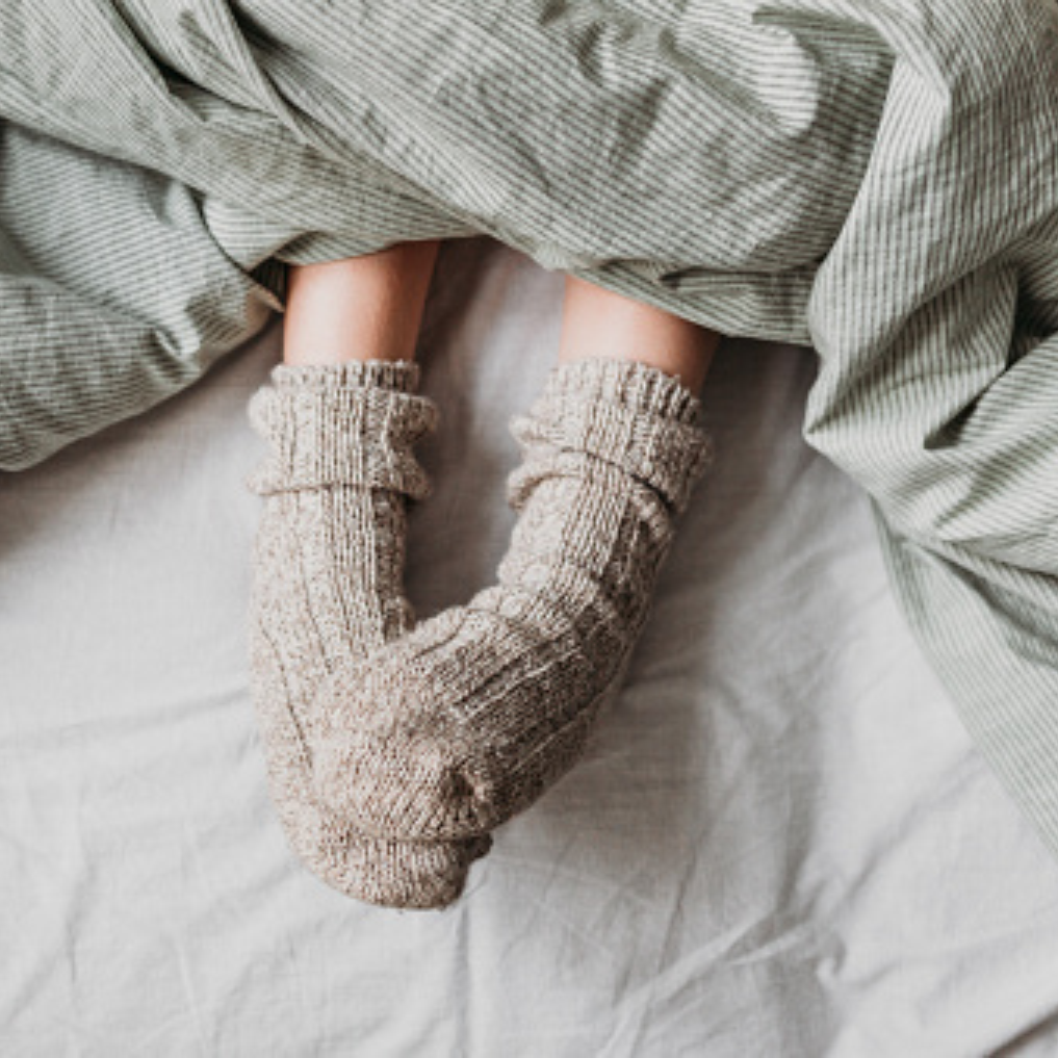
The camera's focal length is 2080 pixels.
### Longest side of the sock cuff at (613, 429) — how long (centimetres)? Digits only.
10.7

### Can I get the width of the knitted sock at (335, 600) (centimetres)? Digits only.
8.3

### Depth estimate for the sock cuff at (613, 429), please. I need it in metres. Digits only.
1.147

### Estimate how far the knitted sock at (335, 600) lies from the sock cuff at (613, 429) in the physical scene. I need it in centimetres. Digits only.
18.0

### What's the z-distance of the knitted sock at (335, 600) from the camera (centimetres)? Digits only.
113.2

